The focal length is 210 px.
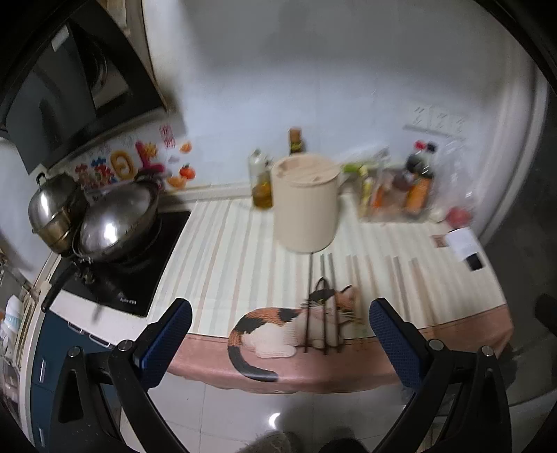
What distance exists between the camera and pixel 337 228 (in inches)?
22.62

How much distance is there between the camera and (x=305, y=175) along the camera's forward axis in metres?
0.410

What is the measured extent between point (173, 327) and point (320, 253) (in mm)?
460

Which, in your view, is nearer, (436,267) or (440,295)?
(440,295)

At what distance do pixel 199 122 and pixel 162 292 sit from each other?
1.589ft

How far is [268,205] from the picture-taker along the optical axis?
0.647 metres

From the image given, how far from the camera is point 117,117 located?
403 millimetres

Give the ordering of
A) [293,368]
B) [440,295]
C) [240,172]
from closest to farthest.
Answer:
[293,368], [440,295], [240,172]

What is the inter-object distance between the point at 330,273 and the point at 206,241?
35.0 centimetres

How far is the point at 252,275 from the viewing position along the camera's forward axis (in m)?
0.496

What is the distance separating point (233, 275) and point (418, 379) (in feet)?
1.550

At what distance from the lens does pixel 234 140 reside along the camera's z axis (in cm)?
57.6

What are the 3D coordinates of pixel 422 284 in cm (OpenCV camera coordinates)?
(34.4, 11.5, 42.7)

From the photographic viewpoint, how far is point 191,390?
0.857 meters

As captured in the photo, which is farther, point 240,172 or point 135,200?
point 240,172

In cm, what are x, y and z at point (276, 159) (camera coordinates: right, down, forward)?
(-1.2, -23.4, 62.1)

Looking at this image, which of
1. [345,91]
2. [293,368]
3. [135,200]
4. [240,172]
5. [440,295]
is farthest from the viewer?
[240,172]

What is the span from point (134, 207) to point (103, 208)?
0.101 m

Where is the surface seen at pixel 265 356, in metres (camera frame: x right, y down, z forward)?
(-0.028, 0.228, 0.362)

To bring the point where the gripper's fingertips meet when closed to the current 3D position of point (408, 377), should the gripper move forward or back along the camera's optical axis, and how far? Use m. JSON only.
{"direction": "back", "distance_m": 0.068}

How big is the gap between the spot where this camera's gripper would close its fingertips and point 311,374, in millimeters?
301

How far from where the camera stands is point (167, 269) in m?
0.521

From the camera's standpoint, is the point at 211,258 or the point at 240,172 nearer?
the point at 211,258

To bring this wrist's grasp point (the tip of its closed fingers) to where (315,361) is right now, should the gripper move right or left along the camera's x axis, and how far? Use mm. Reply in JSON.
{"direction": "right", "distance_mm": 66}

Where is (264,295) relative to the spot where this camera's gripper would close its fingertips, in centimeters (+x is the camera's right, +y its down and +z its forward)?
(-3.6, 9.5, 32.5)

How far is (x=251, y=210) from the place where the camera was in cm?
65.5

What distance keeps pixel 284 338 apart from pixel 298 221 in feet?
0.792
